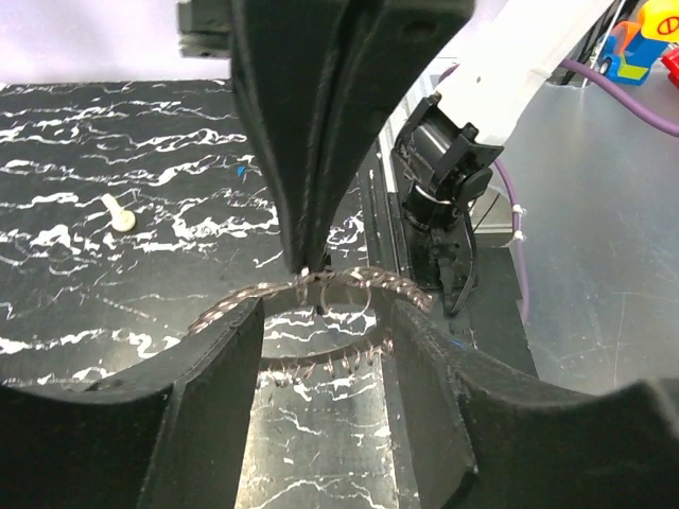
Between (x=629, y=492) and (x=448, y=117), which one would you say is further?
(x=448, y=117)

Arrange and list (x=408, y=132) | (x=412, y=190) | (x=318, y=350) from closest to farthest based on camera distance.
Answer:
(x=408, y=132) < (x=318, y=350) < (x=412, y=190)

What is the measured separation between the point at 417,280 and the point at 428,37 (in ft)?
1.190

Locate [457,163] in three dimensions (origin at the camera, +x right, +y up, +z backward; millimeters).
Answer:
(107, 80, -352)

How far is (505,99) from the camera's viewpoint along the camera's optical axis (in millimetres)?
324

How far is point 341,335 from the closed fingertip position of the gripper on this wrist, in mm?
272

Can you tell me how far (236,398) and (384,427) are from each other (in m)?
0.300

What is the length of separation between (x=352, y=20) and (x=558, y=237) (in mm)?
469

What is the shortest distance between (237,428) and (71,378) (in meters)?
0.358

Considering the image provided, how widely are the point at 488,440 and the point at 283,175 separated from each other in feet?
0.323

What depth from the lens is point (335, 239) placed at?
470mm

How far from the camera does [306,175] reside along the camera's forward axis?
0.443 feet

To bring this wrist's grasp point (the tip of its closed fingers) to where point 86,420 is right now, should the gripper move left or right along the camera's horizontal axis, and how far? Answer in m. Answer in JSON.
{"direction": "left", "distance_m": 0.025}

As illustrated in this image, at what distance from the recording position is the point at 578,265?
464 millimetres

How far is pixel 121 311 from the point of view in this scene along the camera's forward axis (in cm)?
41.9

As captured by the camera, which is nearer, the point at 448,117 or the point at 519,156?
the point at 448,117

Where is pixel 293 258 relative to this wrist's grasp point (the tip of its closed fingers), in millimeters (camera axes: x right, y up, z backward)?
(-13, 18, -16)

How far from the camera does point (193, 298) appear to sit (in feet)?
1.404

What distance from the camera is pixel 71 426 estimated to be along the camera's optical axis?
45 mm

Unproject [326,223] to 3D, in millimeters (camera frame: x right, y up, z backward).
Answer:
(-2, 13, -154)

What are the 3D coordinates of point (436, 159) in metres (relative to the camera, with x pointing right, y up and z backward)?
(0.092, 0.086, -0.363)

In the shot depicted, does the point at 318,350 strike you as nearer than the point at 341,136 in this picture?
No

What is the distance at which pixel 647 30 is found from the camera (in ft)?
1.773

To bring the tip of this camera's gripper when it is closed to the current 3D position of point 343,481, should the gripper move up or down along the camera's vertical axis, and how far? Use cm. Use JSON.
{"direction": "down", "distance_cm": 17.2}

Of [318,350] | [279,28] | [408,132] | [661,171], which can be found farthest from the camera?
[661,171]

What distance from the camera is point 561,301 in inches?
17.36

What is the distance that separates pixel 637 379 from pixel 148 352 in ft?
1.567
